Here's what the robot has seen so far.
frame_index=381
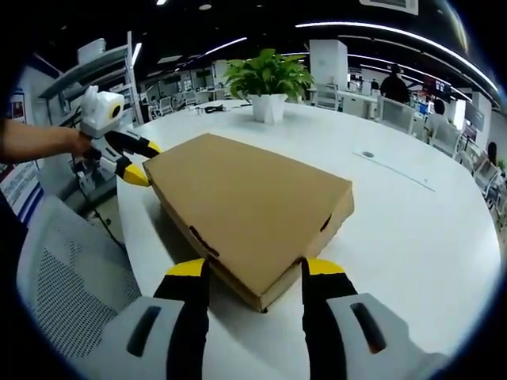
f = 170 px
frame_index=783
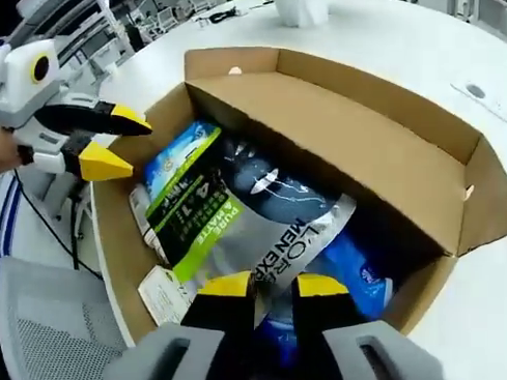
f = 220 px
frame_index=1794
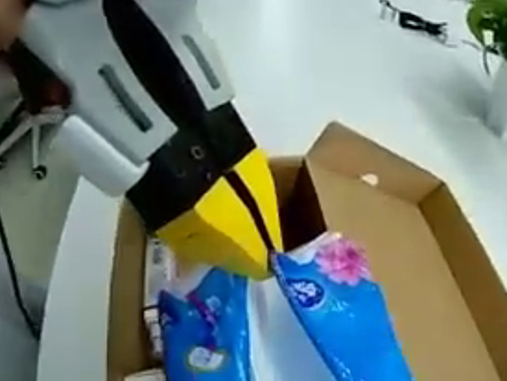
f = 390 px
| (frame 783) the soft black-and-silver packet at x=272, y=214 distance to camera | 14 cm. |
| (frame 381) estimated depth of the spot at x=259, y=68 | 54 cm. |
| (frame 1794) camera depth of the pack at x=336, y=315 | 14 cm. |
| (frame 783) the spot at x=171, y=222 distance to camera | 18 cm. |
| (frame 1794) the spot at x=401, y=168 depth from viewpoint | 36 cm. |
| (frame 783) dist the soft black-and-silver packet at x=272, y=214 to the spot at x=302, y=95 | 15 cm. |
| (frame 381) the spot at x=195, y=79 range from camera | 564 cm. |
